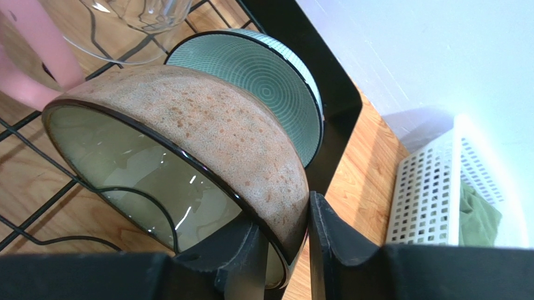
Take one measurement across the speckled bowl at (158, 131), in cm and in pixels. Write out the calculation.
True size ≈ 10.3 cm
Edges: (50, 103), (306, 208)
Size in the image = sqrt((306 - 50)^2 + (208 - 103)^2) = 277 px
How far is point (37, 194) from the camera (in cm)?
16.8
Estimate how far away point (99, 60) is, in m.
0.197
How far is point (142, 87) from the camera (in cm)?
10.0
